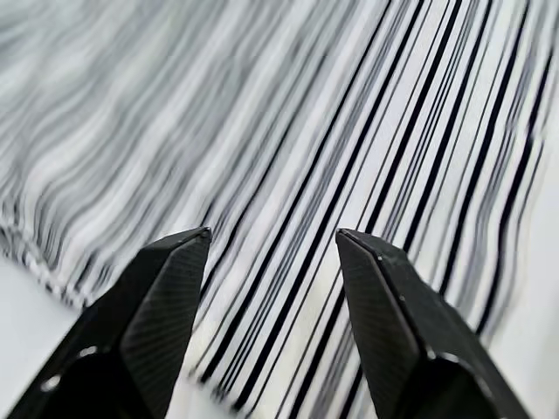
[INFO] straight-line distance the surface at (400, 195) to the surface at (531, 188): 8 cm
[INFO] straight-line distance the surface at (306, 264) to the surface at (481, 101): 16 cm
[INFO] estimated depth of the surface at (306, 264): 17 cm
